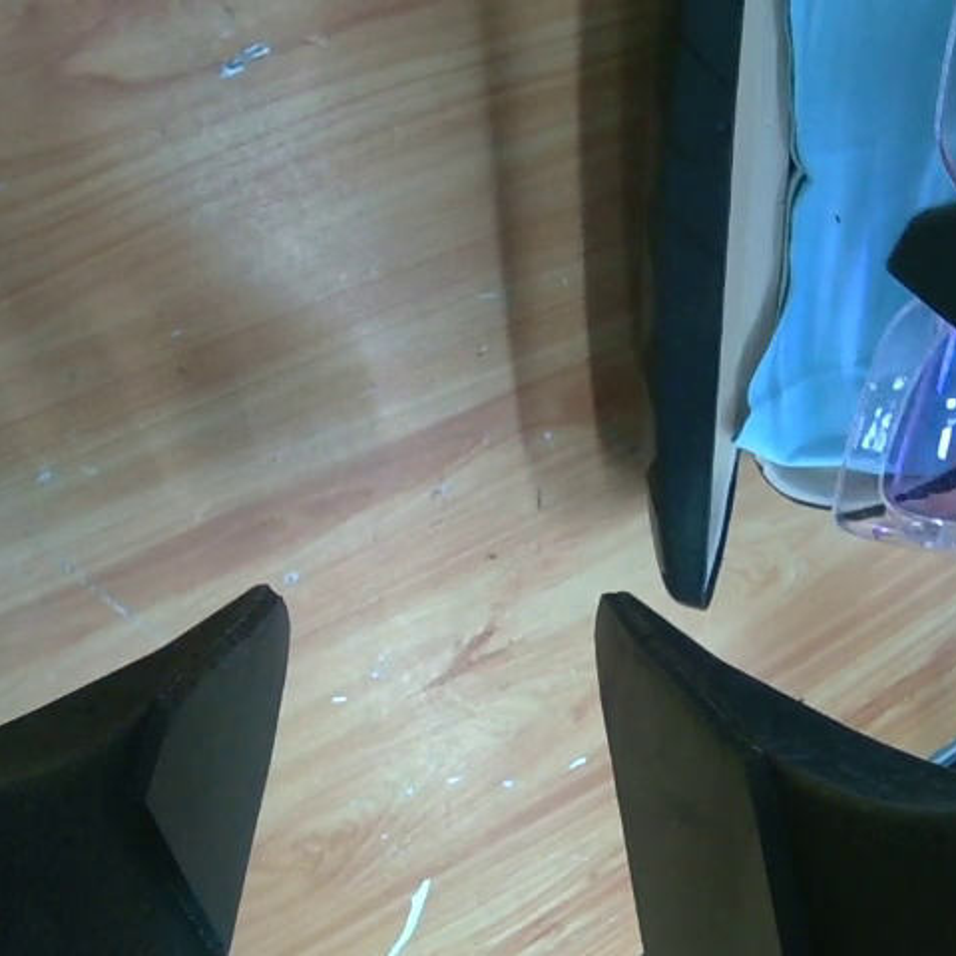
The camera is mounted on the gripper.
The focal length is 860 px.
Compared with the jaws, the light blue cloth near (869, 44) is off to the right.
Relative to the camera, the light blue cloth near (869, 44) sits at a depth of 18.3 centimetres.
